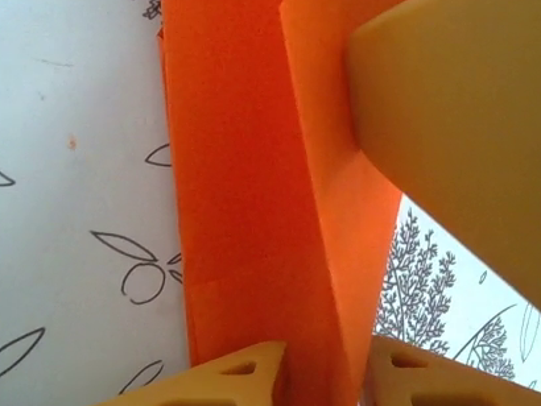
### What's the 3D distance the spot at pixel column 57, row 280 to the spot at pixel column 265, row 268?
(A) 3.3 centimetres
(B) 6.4 centimetres
(A)

### From this vantage point, how far off is the spot at pixel column 298, row 233?
(A) 4.5 centimetres
(B) 9.3 centimetres
(B)

### Estimate how far from the lens the spot at pixel column 265, row 268 is.
(A) 24.0 centimetres
(B) 9.2 centimetres
(C) 14.8 centimetres
(B)

### How far from the spot at pixel column 483, row 125 is the spot at pixel column 306, row 274?
(A) 3.4 centimetres
(B) 5.5 centimetres
(B)

### How far apart, point to point, are the spot at pixel column 131, row 0 and the spot at pixel column 298, row 233?
(A) 7.5 centimetres
(B) 4.7 centimetres
(B)

